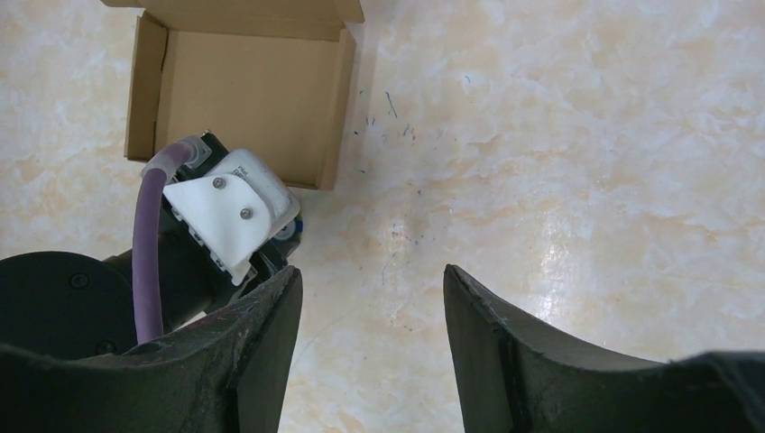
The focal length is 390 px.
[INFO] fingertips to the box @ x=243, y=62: 30.0 cm
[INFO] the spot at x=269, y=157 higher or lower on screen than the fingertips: higher
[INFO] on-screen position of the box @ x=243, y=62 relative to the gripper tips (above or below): above
